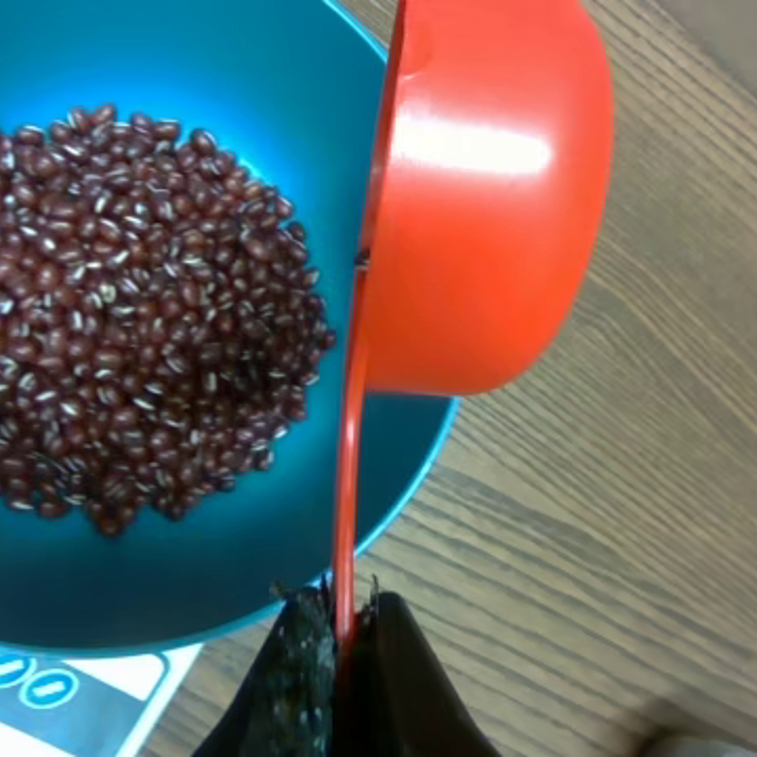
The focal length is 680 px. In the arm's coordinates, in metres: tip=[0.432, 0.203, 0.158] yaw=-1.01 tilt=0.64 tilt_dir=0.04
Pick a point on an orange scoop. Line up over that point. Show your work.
Orange scoop: at (493, 150)
Going straight down, the gripper lands at: (248, 546)
Gap right in the picture ≈ 0.011 m
Gap up in the picture ≈ 0.063 m
Picture right, in the arm's axes = (cos(yaw), sin(yaw)) = (cos(-1.01), sin(-1.01)) = (0.532, -0.847)
Picture up, in the arm's axes = (-sin(yaw), cos(yaw)) = (0.847, 0.532)
Move = gap right × picture right + gap up × picture up = 0.011 × (0.532, -0.847) + 0.063 × (0.847, 0.532) = (0.059, 0.024) m
Target = tip + move = (0.432, 0.203) + (0.059, 0.024) = (0.491, 0.227) m
Length of the move = √(0.059² + 0.024²) = 0.064 m
Lined up to begin with (within 0.02 m)? 0.064 ≥ 0.02, so no
